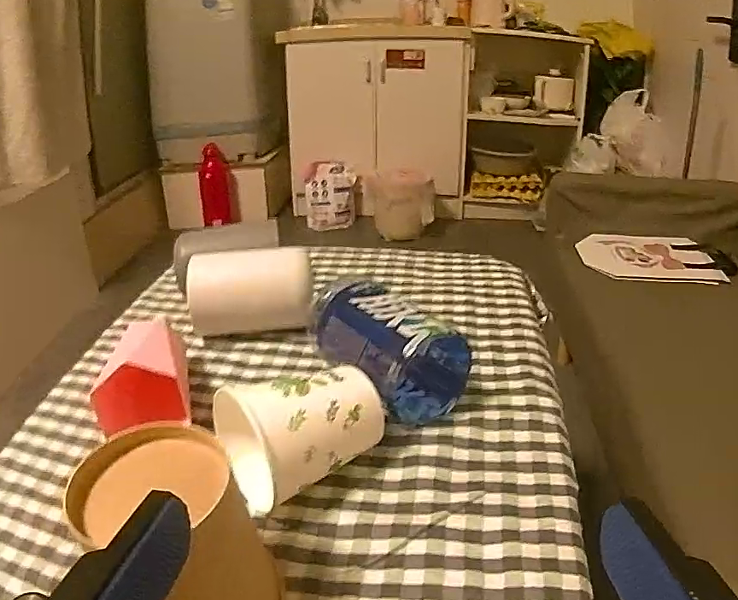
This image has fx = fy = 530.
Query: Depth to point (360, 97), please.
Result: 194.6 cm
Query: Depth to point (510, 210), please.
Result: 210.0 cm
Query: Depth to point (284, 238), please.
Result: 199.6 cm
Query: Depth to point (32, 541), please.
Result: 24.1 cm
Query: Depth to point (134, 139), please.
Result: 189.9 cm
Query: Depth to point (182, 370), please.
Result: 33.3 cm
